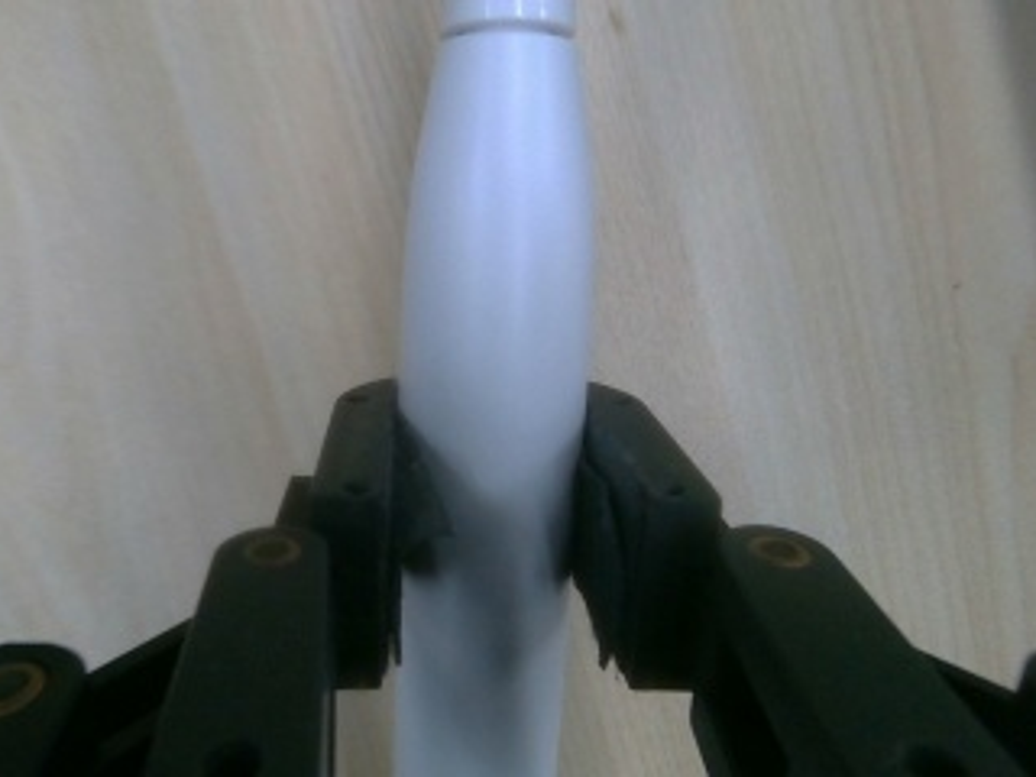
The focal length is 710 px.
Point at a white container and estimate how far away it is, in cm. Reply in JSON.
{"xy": [500, 218], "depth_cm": 8.2}
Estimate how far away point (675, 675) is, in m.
0.076
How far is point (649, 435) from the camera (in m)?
0.086
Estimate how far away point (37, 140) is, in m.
0.128
